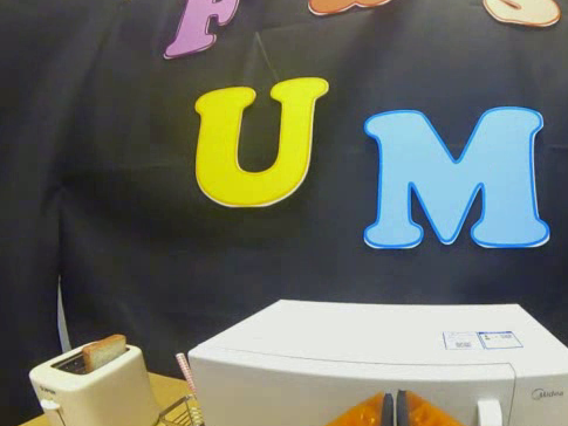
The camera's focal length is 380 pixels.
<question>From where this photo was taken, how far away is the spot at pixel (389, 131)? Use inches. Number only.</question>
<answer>27.6</answer>
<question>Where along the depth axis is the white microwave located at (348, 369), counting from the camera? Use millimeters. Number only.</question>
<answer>303</answer>
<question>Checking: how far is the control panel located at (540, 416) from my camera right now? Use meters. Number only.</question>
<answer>0.229</answer>
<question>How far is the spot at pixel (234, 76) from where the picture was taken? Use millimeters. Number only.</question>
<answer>867</answer>
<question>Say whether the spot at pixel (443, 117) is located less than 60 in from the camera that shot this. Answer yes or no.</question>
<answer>Yes.</answer>
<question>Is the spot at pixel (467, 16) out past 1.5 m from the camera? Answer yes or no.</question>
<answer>No.</answer>
